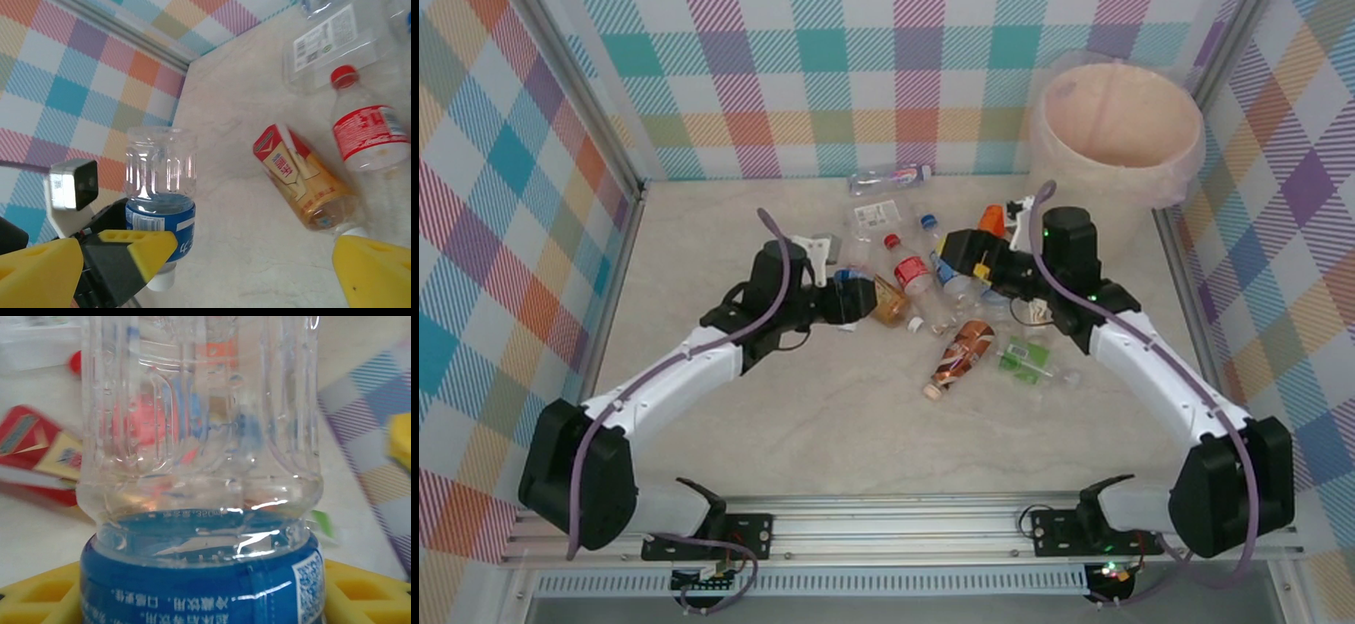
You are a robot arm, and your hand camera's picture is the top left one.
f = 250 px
does the red-capped bottle at (369, 138) exceed 18cm in distance from the camera
Yep.
what depth is the point at (347, 267) at
(in cm) A rough figure will do.
It's about 8cm away.
What margin of depth does the red-and-yellow label at (301, 183) have over the blue label at (172, 223)? (in cm) A rough figure will do.
My estimate is 7cm.
